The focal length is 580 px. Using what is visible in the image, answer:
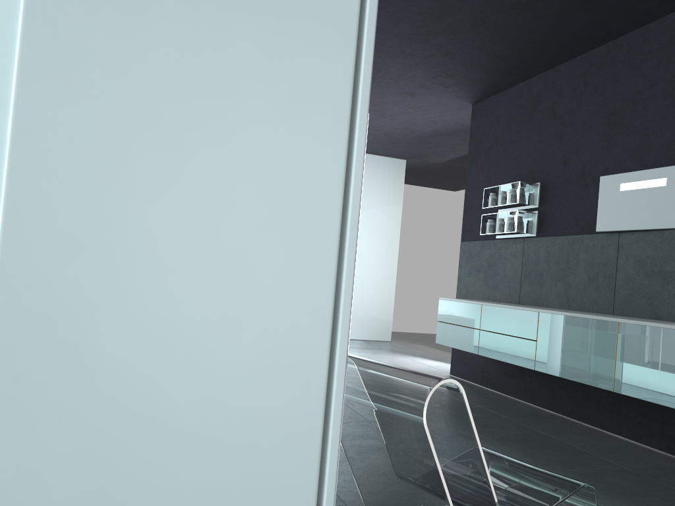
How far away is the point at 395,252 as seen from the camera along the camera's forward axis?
12.0 meters

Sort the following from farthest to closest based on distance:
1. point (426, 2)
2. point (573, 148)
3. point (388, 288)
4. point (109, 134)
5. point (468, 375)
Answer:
point (388, 288) → point (468, 375) → point (573, 148) → point (426, 2) → point (109, 134)

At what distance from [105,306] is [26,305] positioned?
77 millimetres

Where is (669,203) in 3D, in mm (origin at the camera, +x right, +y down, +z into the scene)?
(2797, -521, 4925)

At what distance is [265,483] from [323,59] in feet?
1.70

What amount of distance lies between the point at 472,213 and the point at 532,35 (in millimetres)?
2657

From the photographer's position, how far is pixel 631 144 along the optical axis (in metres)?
5.44

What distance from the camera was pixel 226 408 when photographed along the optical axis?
680 millimetres

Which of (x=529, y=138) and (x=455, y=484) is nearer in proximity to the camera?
(x=455, y=484)

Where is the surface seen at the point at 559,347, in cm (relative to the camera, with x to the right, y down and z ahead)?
(191, 71, 504)

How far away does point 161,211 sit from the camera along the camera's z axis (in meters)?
0.66

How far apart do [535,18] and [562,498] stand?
4.48 m

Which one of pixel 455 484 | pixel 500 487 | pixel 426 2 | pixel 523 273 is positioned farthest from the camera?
pixel 523 273

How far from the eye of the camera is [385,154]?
11819 mm

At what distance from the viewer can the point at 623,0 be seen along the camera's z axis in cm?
500

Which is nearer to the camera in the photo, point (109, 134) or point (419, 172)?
point (109, 134)

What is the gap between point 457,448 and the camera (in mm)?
2363

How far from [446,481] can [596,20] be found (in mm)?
4704

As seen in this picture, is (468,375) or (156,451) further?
(468,375)

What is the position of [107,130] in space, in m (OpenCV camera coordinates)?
(-0.25, -0.15, 0.64)

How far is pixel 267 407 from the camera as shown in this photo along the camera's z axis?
70 centimetres

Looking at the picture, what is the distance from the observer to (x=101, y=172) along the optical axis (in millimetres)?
635

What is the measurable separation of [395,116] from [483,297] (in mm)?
3312
